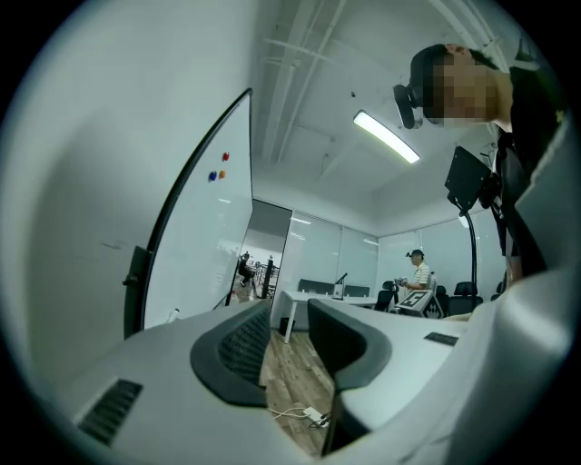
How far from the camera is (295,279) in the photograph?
2460 mm

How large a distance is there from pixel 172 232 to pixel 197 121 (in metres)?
0.226

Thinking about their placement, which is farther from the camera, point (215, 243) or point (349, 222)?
point (349, 222)

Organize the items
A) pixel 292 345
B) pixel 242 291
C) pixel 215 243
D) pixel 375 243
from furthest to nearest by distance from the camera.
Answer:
pixel 375 243, pixel 242 291, pixel 292 345, pixel 215 243

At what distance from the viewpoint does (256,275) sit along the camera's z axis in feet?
7.839

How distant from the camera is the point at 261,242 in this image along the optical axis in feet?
8.214

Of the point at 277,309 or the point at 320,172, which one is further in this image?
the point at 320,172

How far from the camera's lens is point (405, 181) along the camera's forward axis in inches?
100.67

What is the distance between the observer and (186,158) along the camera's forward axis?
0.699 ft

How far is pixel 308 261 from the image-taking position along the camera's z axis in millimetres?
2584

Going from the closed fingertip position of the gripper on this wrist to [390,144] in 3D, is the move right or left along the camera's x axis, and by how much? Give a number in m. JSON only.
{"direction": "right", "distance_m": 1.255}

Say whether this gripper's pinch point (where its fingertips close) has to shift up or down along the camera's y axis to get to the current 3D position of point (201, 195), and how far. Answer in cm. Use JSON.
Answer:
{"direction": "up", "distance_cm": 14.3}

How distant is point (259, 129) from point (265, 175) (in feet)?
2.925

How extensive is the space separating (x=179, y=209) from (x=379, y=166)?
3.383 metres

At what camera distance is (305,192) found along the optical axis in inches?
110.95

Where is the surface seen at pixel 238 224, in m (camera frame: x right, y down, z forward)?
(-0.350, -0.047, 0.905)

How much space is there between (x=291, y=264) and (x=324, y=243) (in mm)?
802

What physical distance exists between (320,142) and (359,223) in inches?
78.56

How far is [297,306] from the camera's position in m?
2.325

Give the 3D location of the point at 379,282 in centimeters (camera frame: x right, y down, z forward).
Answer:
(215.0, 122.1, 279.8)

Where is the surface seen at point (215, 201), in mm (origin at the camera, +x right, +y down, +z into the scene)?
(-242, -100, 412)

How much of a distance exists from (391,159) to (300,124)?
1923 mm

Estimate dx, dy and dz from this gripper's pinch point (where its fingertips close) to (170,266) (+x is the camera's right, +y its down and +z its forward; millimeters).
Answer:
(-257, 20, 118)

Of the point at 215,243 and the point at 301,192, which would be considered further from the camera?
the point at 301,192

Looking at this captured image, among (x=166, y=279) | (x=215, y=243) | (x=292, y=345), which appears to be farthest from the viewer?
(x=292, y=345)

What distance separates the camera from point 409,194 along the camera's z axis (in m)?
2.453

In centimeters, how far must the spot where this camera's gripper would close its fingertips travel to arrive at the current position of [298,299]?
201.2
